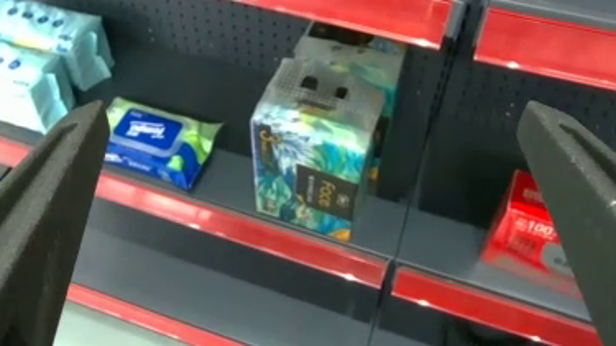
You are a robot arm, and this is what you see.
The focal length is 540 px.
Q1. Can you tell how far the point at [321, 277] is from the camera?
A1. Approximately 107.9 centimeters

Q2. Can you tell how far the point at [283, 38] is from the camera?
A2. Approximately 84.6 centimeters

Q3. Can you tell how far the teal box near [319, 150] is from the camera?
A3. Approximately 59.7 centimeters

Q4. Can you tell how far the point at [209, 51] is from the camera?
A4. Approximately 91.2 centimeters

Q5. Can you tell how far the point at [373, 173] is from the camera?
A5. Approximately 76.7 centimeters

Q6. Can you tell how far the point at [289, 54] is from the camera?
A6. Approximately 85.7 centimeters

